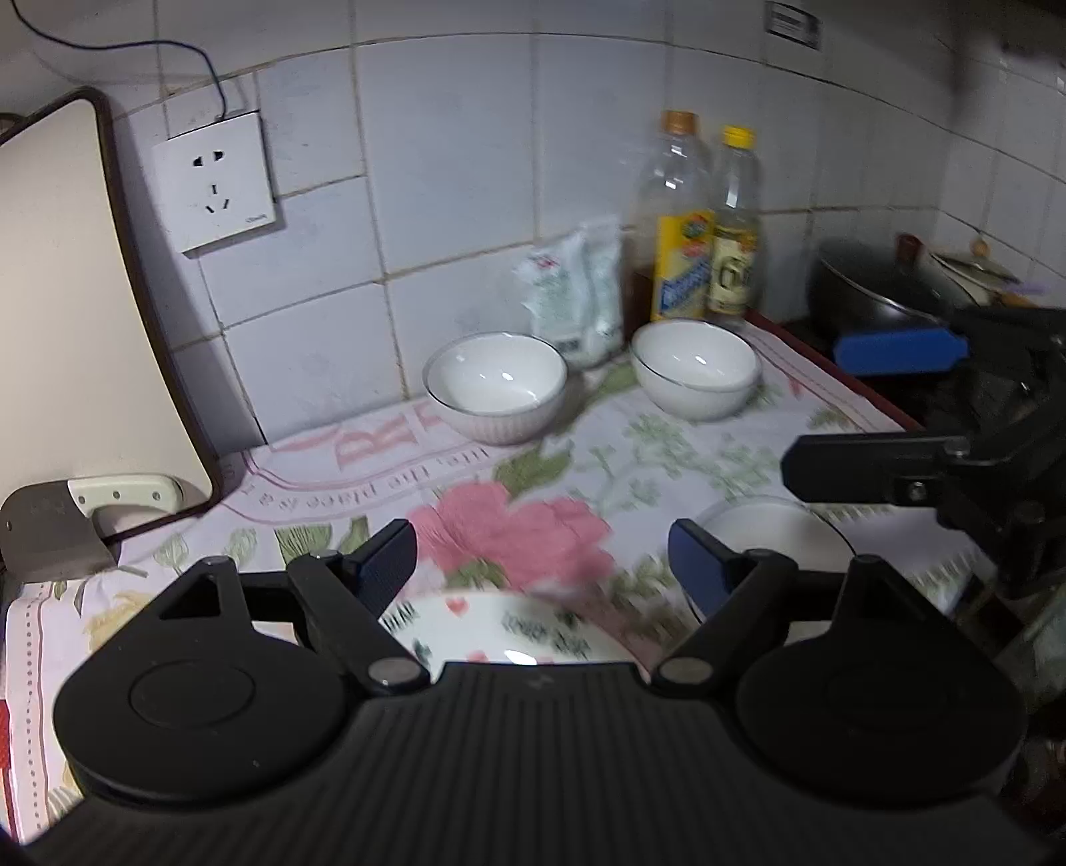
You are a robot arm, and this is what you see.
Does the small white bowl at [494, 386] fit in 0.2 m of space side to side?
Yes.
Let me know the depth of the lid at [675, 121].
Approximately 40.1 cm.
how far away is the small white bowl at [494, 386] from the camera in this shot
Approximately 45.6 cm.
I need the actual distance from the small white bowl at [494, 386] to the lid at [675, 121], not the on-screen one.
Approximately 30.8 cm.
